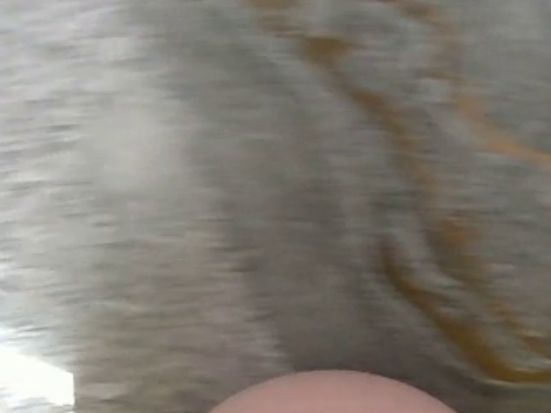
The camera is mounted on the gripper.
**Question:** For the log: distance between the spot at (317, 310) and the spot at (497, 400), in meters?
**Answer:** 0.03 metres

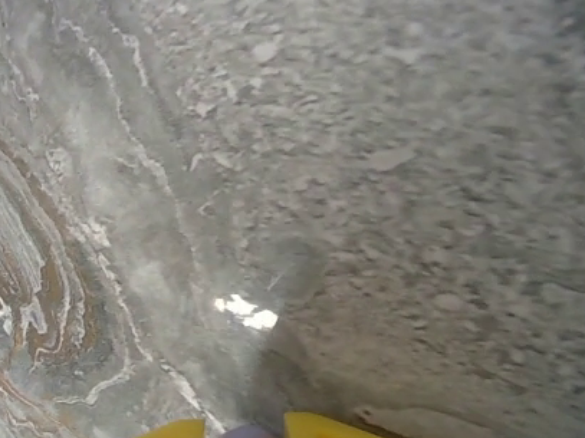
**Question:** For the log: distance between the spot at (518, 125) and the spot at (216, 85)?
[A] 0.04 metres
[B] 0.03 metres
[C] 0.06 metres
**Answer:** A

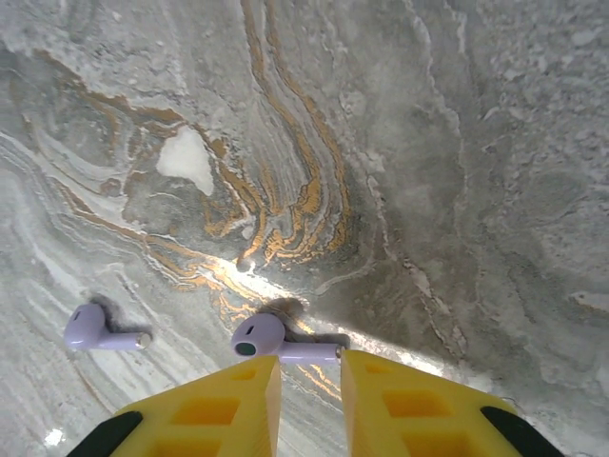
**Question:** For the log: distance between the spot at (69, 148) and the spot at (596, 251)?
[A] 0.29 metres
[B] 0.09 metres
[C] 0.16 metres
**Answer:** C

